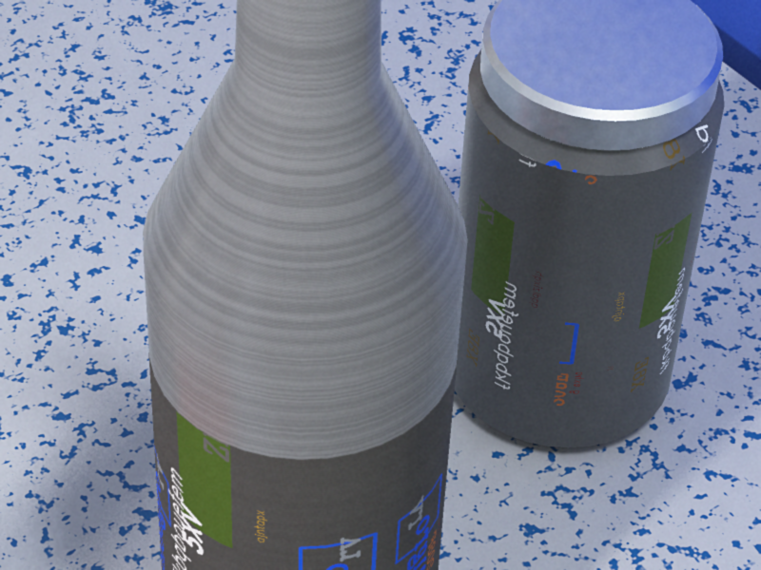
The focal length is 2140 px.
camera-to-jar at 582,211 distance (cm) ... 62.2
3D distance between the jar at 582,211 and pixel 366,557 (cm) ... 14.0
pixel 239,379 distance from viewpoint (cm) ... 48.5
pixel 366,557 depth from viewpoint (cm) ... 53.3
